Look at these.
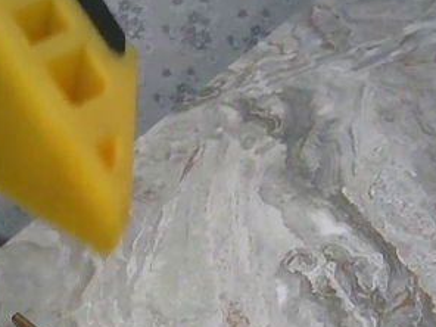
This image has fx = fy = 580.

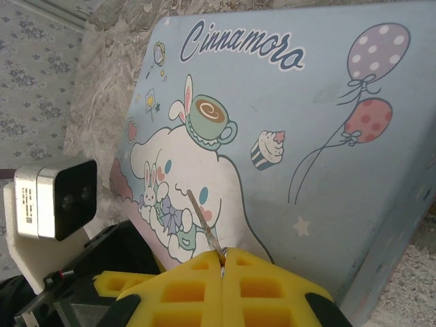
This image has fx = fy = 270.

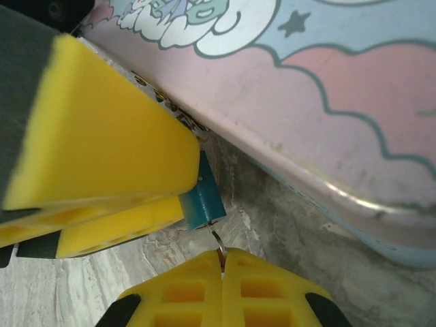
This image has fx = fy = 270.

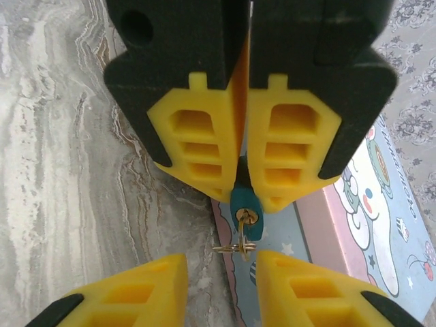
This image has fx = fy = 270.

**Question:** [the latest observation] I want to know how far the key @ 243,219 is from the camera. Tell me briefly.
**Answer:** 3.7 in, roughly.

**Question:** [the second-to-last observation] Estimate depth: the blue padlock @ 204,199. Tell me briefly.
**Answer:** Looks like 3.6 in.

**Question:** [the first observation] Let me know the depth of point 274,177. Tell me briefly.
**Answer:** The camera is 20.1 in from point 274,177.

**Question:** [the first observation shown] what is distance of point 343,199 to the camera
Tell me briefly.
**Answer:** About 17.8 in from the camera.

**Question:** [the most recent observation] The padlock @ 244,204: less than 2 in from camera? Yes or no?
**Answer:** no

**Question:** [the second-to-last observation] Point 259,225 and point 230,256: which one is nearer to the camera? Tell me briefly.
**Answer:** Going with point 230,256.

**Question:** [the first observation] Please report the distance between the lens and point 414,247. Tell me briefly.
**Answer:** That's 15.4 in.

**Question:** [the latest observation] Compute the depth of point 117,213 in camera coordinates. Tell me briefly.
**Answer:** The depth is 5.2 in.

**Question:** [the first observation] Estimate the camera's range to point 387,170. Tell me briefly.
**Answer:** That's 17.8 in.

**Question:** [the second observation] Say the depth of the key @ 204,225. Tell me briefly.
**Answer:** Roughly 4.4 in.

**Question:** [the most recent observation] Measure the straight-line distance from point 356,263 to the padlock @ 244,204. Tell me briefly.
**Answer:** The distance is about 2.5 in.

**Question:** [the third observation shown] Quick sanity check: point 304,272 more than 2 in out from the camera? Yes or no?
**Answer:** yes

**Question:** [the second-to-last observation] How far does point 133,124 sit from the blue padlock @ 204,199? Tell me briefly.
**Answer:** ~1.7 in

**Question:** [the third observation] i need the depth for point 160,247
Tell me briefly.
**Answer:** The depth is 5.6 in.

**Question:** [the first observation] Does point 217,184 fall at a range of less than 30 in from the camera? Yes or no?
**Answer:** yes

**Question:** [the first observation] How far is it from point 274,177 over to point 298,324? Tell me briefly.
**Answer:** Estimated: 6.1 in.

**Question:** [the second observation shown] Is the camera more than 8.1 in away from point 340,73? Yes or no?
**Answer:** no

